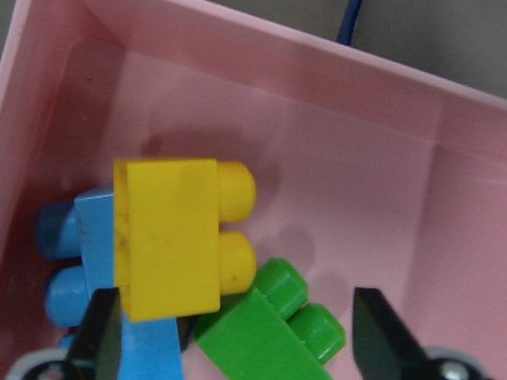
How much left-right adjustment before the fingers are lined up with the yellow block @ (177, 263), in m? left: 0.023
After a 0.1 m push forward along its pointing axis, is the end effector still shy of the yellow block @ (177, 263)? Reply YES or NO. NO.
